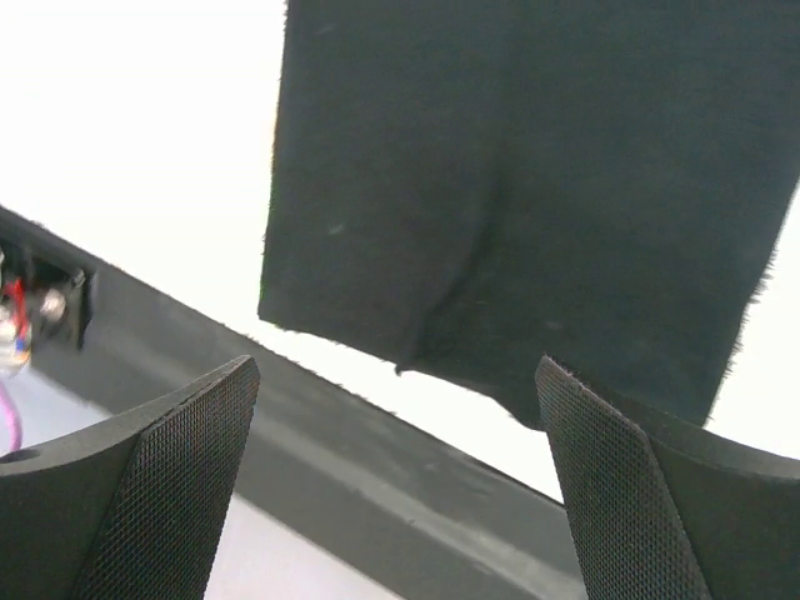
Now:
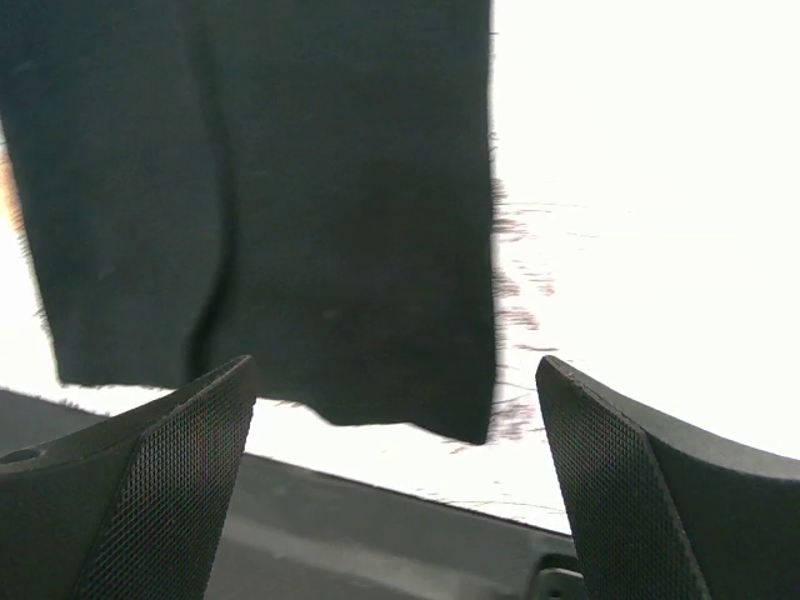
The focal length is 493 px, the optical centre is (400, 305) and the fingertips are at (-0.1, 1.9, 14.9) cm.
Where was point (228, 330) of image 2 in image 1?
[448, 314]
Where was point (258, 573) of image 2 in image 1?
[381, 533]
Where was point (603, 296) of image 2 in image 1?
out of view
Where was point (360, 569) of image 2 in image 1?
[485, 555]
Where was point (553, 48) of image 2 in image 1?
out of view
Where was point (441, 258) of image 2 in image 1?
[689, 304]
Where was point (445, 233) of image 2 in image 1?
[702, 283]
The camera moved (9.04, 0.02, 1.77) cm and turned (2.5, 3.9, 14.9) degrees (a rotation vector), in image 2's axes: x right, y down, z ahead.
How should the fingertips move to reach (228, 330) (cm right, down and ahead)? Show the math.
Same point in image 1: (448, 314)
Lens distortion: small
Without the rotation = (448, 314) rotated by (-2.5, -3.9, -14.9) degrees = (418, 327)
Shift in x = 418 - 228 = 190 px
Pixels from centre = 418 - 400 = 18 px
Depth = (focal length · move right - pixels from centre · move ahead) / shift = (493 · 9.04 - 18 · 1.77) / 190 = (4456.72 - 31.86) / 190 = 4424.86 / 190 = 23.3 cm
Right of the camera = (x - centre x) · depth / focal length = (228 - 400) · 23.3 / 493 = -8.1 cm
Down from the camera = (y - centre y) · depth / focal length = (330 - 305) · 23.3 / 493 = 1.2 cm
From the fingertips = (right, down, depth) - fingertips = (-8.1, 1.2, 23.3) - (-0.1, 1.9, 14.9) = (-8.0, -0.7, 8.4) cm
Would closing now pinch that exact spot? no
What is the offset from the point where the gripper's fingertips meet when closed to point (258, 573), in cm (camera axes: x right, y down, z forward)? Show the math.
Same point in image 1: (381, 533)
Lens distortion: small
Without the rotation = (381, 533) rotated by (-2.5, -3.9, -14.9) degrees = (410, 561)
Shift in x = 410 - 258 = 152 px
Pixels from centre = 410 - 400 = 10 px
Depth = (focal length · move right - pixels from centre · move ahead) / shift = (493 · 9.04 - 10 · 1.77) / 152 = (4456.72 - 17.7) / 152 = 4439.02 / 152 = 29.2 cm
Right of the camera ≈ -8.5 cm
Down from the camera ≈ 16.0 cm
From the fingertips = (right, down, depth) - fingertips = (-8.5, 16.0, 29.2) - (-0.1, 1.9, 14.9) = (-8.4, 14.1, 14.3) cm
Would closing now pinch that exact spot? no
